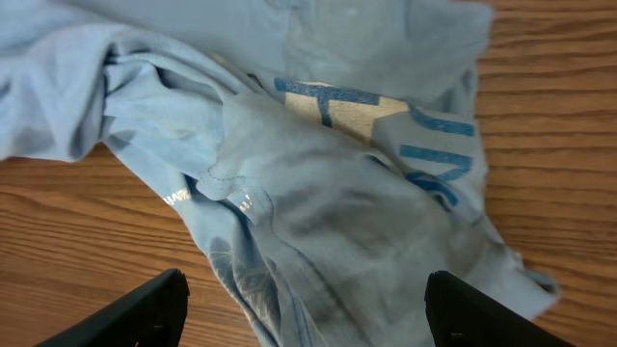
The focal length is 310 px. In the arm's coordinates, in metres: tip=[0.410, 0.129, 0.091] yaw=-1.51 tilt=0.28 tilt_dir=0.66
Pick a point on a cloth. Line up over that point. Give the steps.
Cloth: pixel (326, 217)
Going straight down, the gripper lands at: (322, 231)
Offset right in the image: about 0.001 m
Offset up in the image: about 0.006 m
Image right, in the arm's axes = (cos(yaw), sin(yaw)) = (cos(-1.51), sin(-1.51)) = (0.061, -0.998)
Image up, in the arm's axes = (-sin(yaw), cos(yaw)) = (0.998, 0.061)
Move = offset right * image right + offset up * image up = 0.001 * (0.061, -0.998) + 0.006 * (0.998, 0.061) = (0.006, -0.001) m
Goal = tip + move = (0.410, 0.129) + (0.006, -0.001) = (0.416, 0.128) m
Length of the move = sqrt(0.006^2 + (-0.001)^2) = 0.006 m
Lined up before the move (within 0.02 m)? 0.006 < 0.02, so yes
